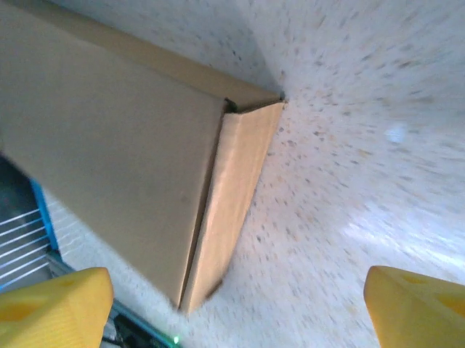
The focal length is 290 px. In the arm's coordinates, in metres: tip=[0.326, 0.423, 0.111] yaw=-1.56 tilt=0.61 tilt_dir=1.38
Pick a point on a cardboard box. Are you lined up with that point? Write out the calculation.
Cardboard box: pixel (146, 139)
Where the gripper would land if lowered vertically: (330, 189)
Gap right in the picture ≈ -0.089 m
Gap up in the picture ≈ 0.031 m
Picture right, in the arm's axes = (cos(yaw), sin(yaw)) = (cos(-1.56), sin(-1.56)) = (0.011, -1.000)
Picture up, in the arm's axes = (-sin(yaw), cos(yaw)) = (1.000, 0.011)
Move = gap right × picture right + gap up × picture up = -0.089 × (0.011, -1.000) + 0.031 × (1.000, 0.011) = (0.030, 0.089) m
Goal = tip + move = (0.326, 0.423) + (0.030, 0.089) = (0.356, 0.512) m
Length of the move = √(0.030² + 0.089²) = 0.094 m
Lined up (within 0.02 m)? 0.094 ≥ 0.02, so no
